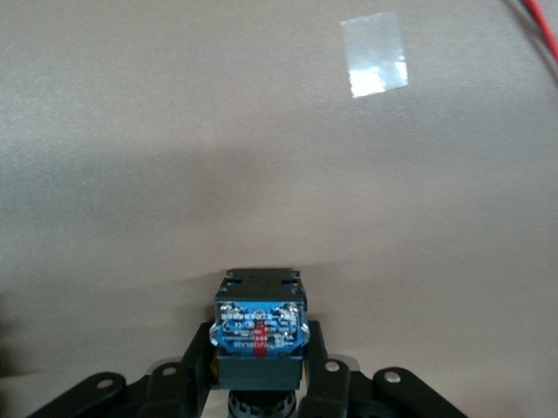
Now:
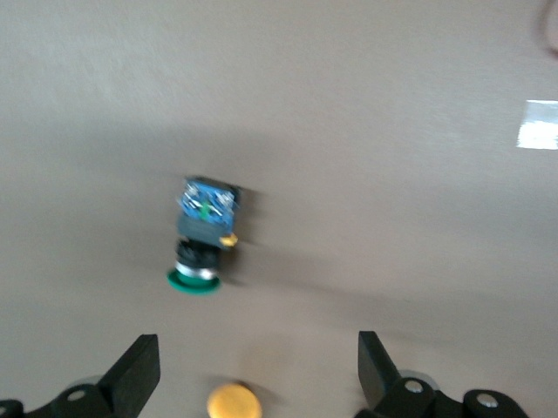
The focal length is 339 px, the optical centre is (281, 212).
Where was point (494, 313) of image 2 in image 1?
[408, 337]
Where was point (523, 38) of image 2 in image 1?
out of view
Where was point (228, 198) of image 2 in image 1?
moved
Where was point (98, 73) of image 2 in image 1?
out of view
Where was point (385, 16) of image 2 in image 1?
out of view
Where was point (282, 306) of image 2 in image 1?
out of view
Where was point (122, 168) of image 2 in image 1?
out of view
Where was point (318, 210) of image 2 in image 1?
[99, 291]
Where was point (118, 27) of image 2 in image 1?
out of view
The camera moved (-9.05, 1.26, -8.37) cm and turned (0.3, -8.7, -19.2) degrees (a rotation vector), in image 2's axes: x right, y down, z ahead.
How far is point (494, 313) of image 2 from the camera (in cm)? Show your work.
In image 1: (408, 337)
Lens distortion: small
With the camera's turn undone = (408, 337) rotated by (-0.3, 8.7, 19.2) degrees = (417, 393)
Disparity in y = 393 - 313 = 80 px
Pixels from centre = 393 - 212 = 181 px
Depth = (focal length · move down - pixels from centre · move ahead) / disparity = (339 · 1.26 - 181 · (-8.37)) / 80 = (427.14 - (-1514.97)) / 80 = 1942.11 / 80 = 24.3 cm
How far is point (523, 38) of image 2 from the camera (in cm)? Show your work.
In image 1: out of view, so can't triangulate
Depth ≈ 20.2 cm
